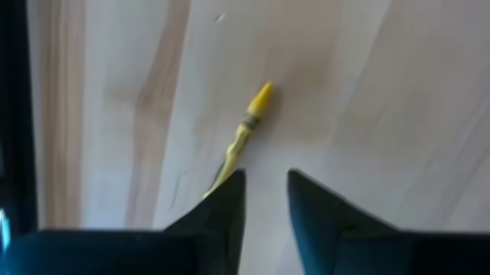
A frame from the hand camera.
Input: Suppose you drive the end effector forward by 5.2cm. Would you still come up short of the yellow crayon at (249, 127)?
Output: No
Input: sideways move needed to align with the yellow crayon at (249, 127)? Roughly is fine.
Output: 1cm to the left
